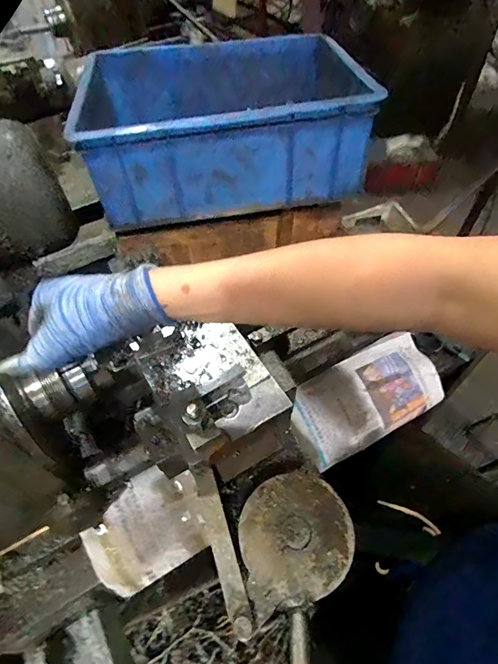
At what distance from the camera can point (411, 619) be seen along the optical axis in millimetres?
381

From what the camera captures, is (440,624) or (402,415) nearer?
(440,624)

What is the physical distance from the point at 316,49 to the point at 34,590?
2.911 feet

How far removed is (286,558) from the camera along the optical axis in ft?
1.08

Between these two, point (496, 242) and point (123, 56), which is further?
point (123, 56)

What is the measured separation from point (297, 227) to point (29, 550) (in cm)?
58.2

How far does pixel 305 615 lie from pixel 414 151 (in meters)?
2.28

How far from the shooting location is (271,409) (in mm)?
380

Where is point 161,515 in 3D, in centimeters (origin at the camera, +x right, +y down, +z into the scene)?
(-11.2, 23.5, 49.7)

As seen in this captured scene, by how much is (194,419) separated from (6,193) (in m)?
0.43

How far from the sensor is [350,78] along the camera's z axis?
0.56 metres

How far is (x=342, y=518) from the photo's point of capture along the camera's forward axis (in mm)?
348

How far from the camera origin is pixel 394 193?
2362mm

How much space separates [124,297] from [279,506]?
9.01 inches

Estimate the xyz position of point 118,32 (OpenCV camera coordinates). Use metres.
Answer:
(-0.356, -0.815, 1.075)

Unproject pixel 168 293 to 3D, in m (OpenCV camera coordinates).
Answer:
(-0.056, -0.027, 0.273)

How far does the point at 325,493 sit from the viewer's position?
14.07 inches

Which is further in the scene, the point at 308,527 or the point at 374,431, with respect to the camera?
the point at 374,431

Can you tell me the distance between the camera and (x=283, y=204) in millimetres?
582

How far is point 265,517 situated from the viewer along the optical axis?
0.35 meters

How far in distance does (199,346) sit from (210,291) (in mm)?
161

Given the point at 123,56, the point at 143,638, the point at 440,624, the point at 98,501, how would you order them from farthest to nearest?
the point at 143,638, the point at 123,56, the point at 98,501, the point at 440,624

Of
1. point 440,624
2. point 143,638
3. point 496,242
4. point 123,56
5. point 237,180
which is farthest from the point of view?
point 143,638
